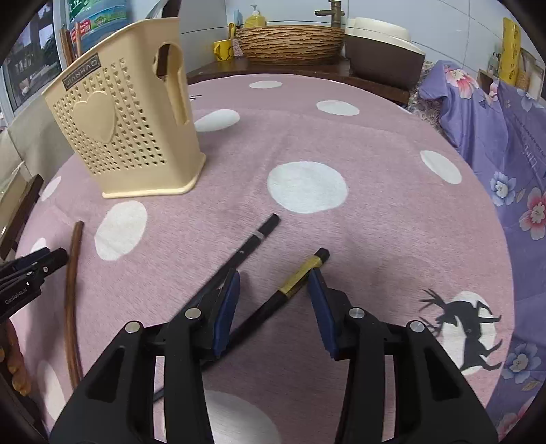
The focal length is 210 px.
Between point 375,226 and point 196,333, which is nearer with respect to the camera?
point 196,333

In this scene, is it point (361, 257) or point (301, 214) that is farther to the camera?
point (301, 214)

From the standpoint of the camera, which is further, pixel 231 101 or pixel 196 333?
pixel 231 101

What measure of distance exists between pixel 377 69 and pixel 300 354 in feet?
1.964

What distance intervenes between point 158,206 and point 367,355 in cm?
19.1

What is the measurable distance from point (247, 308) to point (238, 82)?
480mm

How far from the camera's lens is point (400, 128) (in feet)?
0.834

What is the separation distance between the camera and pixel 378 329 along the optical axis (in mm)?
61

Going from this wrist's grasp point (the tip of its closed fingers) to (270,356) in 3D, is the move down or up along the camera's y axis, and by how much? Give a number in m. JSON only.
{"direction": "down", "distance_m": 0.039}

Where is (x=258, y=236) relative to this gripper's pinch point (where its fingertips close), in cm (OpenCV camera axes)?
(-1.2, -2.5, 2.0)

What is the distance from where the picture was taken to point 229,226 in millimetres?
156

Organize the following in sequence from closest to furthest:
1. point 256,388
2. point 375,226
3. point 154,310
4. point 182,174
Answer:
point 256,388 < point 154,310 < point 375,226 < point 182,174

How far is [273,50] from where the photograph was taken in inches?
18.69

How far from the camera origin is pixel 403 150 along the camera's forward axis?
21.5 centimetres

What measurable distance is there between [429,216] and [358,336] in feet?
0.495

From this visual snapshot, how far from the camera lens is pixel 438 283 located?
0.115m

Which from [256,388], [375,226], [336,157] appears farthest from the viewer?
[336,157]

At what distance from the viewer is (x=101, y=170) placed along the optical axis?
0.520ft

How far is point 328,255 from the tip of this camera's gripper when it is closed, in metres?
0.039

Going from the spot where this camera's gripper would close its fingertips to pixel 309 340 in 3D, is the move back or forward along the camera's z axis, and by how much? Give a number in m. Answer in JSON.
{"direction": "back", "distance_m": 0.025}

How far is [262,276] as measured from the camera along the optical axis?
0.130 meters

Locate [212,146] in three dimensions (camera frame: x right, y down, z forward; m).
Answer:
(-0.071, -0.086, 0.227)

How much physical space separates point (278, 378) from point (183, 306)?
0.074 m

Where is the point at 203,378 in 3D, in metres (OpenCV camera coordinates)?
(-0.040, 0.090, 0.090)

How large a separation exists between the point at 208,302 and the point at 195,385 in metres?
0.043

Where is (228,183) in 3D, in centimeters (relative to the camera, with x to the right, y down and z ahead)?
(-4.1, -3.3, 18.5)

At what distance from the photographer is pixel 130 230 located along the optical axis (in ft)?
0.519
